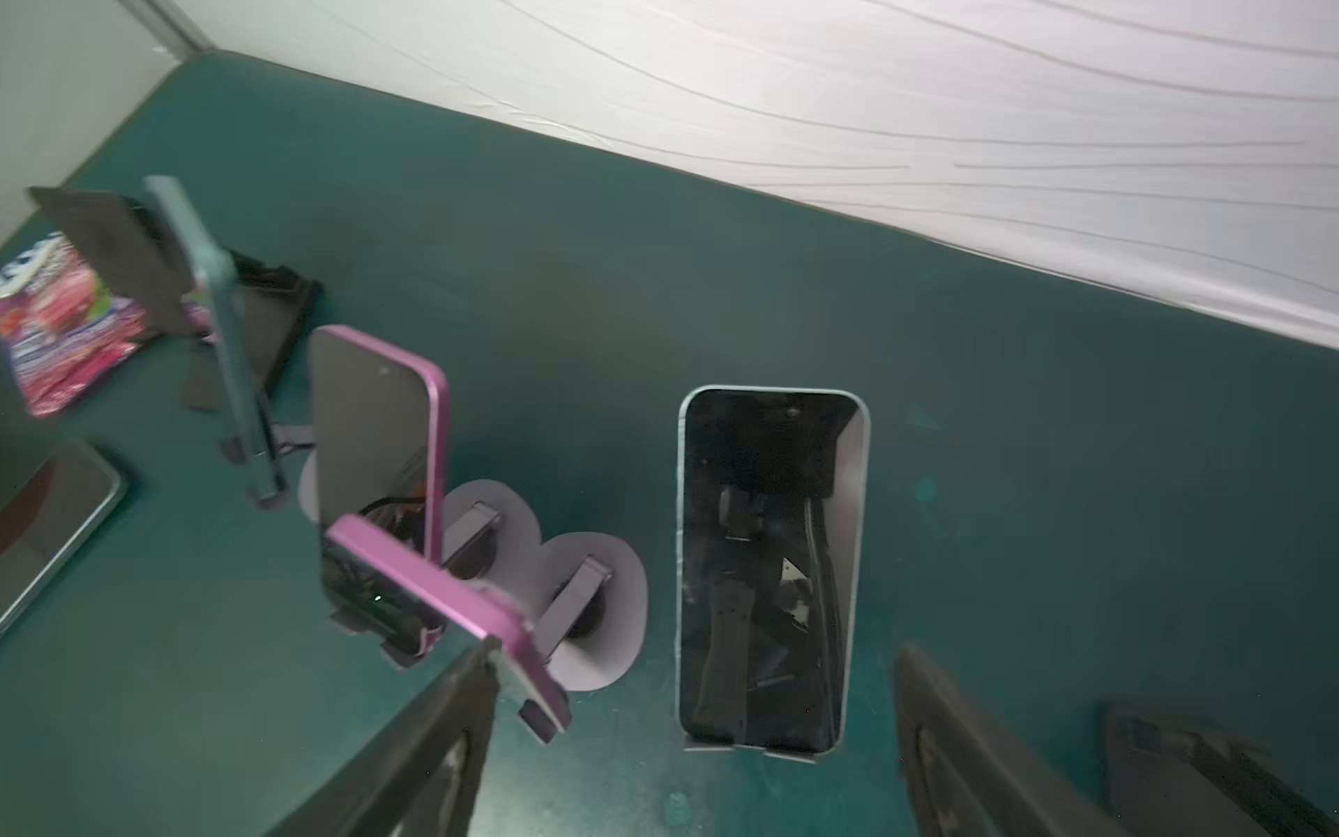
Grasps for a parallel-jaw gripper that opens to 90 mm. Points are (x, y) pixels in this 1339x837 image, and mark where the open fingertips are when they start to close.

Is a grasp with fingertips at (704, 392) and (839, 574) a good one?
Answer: No

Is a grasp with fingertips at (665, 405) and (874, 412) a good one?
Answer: No

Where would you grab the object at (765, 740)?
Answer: [[658, 578], [870, 594]]

